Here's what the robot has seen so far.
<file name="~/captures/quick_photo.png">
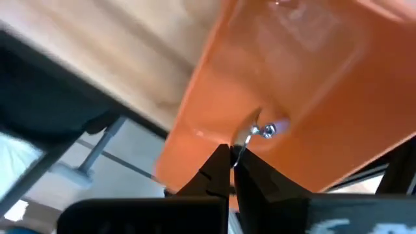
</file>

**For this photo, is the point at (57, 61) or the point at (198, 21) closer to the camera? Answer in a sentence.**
The point at (198, 21) is nearer the lens.

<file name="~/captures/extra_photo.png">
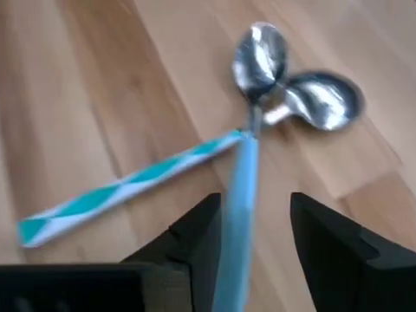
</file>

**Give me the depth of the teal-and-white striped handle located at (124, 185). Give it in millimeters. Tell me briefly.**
Depth: 126 millimeters.

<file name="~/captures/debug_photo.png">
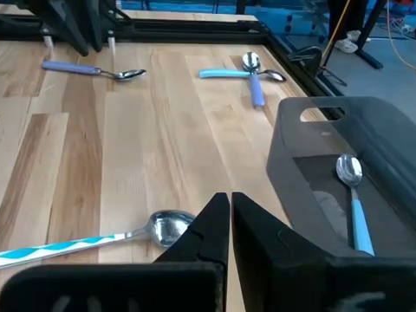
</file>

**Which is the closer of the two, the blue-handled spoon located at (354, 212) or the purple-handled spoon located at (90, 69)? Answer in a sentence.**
The blue-handled spoon is nearer the lens.

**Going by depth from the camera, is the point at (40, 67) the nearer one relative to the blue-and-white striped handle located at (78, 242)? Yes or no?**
No

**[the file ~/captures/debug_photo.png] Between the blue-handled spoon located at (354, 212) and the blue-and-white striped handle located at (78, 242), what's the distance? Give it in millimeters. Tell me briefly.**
About 265 millimeters.

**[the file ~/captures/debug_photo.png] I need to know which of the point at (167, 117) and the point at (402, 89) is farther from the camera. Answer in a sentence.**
The point at (402, 89) is further.

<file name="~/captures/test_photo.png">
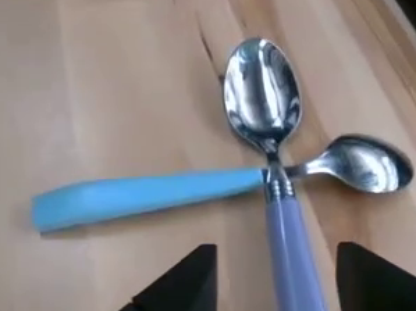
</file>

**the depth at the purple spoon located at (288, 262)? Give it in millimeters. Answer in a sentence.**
The camera is 156 millimeters from the purple spoon located at (288, 262).

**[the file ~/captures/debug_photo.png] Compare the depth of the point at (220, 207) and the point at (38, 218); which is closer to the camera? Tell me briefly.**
Should be the point at (220, 207).

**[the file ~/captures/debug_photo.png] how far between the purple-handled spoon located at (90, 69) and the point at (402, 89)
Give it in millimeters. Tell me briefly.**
2822 millimeters or so.

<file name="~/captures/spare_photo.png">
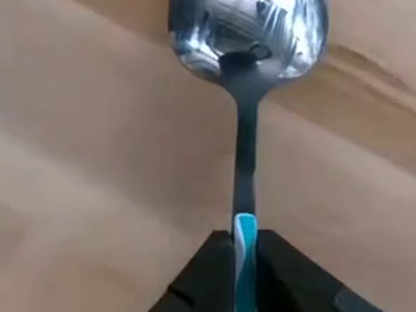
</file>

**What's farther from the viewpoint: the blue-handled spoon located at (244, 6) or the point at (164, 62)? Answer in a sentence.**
The point at (164, 62) is more distant.

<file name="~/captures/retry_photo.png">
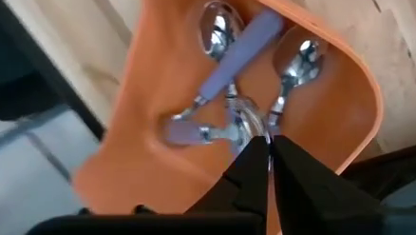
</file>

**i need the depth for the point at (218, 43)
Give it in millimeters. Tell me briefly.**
Looks like 216 millimeters.

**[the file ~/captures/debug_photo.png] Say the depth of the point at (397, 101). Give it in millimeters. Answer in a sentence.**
It's roughly 2312 millimeters from the lens.

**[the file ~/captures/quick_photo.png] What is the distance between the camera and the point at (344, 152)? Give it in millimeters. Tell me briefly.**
Close to 176 millimeters.

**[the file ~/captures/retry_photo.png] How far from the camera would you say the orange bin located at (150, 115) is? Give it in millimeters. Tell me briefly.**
Maybe 271 millimeters.

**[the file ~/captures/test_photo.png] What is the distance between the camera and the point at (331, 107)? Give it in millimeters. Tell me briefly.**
205 millimeters, roughly.

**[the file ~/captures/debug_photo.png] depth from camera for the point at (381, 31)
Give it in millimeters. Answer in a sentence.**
The depth is 3328 millimeters.

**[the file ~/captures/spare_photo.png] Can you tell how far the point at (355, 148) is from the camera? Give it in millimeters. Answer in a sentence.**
It's about 125 millimeters away.

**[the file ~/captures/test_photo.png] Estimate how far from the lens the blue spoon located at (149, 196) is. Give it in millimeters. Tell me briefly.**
Roughly 169 millimeters from the viewpoint.

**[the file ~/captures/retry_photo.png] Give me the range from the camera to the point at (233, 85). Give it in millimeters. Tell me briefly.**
Looks like 236 millimeters.

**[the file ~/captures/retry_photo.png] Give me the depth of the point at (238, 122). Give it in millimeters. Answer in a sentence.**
It's roughly 244 millimeters from the lens.

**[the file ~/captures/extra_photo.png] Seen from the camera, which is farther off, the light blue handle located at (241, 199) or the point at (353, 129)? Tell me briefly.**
The point at (353, 129), I'd say.

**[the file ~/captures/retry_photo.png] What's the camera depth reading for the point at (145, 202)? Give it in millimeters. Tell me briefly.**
Roughly 265 millimeters.

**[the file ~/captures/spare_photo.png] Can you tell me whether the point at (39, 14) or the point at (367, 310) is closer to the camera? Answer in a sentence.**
The point at (367, 310) sits closer.

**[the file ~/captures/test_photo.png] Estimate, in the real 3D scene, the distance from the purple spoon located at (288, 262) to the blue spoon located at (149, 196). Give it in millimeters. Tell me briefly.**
About 56 millimeters apart.

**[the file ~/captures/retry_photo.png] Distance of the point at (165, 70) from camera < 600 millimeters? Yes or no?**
Yes

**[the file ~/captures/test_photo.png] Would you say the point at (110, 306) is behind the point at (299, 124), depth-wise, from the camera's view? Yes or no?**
No

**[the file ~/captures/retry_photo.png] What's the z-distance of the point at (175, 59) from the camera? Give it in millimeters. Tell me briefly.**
About 245 millimeters from the camera.

